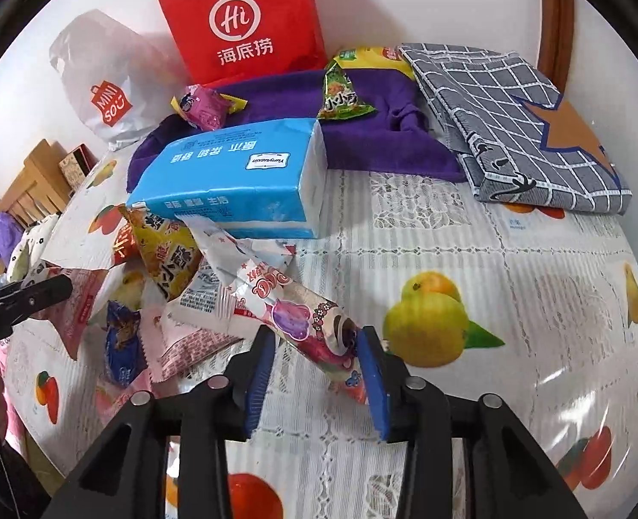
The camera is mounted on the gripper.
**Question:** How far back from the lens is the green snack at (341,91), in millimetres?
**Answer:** 256

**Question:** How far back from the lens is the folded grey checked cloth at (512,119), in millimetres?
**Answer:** 221

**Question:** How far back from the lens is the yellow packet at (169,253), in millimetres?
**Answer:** 163

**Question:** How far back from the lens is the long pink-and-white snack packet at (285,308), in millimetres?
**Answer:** 115

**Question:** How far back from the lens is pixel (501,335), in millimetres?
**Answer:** 130

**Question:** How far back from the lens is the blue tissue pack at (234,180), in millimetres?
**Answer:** 155

